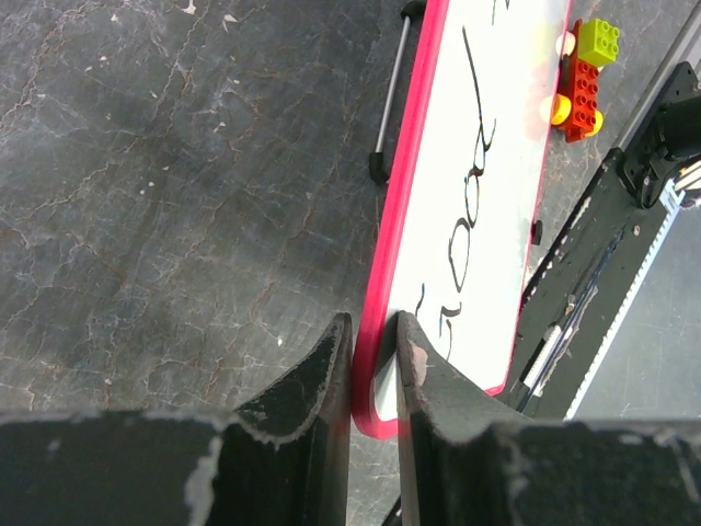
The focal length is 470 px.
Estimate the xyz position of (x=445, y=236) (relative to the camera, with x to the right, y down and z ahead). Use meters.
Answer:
(0.035, -0.010, 0.172)

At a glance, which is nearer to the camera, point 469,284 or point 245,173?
point 469,284

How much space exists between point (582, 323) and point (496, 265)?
0.267 m

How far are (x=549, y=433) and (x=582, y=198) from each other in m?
0.509

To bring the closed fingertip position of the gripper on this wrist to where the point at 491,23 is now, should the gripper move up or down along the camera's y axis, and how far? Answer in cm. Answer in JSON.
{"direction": "up", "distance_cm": 11.7}

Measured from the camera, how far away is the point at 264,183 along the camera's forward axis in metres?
0.332

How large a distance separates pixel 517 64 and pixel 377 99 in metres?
0.147

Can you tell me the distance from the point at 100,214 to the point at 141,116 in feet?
0.214

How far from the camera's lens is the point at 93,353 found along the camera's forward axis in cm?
28.7

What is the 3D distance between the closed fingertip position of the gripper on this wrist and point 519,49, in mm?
180

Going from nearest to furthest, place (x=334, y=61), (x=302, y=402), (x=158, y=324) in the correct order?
(x=302, y=402), (x=158, y=324), (x=334, y=61)

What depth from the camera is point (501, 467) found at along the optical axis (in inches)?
1.26

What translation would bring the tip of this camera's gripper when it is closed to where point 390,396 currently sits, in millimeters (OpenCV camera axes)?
(4, 20, -10)

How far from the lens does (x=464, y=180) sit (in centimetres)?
18.6

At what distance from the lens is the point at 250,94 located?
0.328m

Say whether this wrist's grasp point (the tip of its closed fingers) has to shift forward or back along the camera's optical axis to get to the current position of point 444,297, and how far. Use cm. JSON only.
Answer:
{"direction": "forward", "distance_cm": 3.1}

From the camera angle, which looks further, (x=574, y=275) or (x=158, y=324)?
(x=574, y=275)

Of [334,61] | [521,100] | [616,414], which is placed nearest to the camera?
[521,100]

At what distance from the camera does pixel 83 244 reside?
0.936ft

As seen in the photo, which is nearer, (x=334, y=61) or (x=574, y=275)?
(x=334, y=61)

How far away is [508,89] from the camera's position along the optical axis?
0.233 meters

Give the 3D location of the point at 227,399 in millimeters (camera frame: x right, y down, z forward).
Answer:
(-82, 91, 320)

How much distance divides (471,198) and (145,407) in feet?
0.771

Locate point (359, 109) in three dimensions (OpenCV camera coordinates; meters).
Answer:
(0.008, -0.118, 0.365)

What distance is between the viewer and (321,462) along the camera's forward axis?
0.235ft

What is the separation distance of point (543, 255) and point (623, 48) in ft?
0.878

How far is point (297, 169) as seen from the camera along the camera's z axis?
342mm
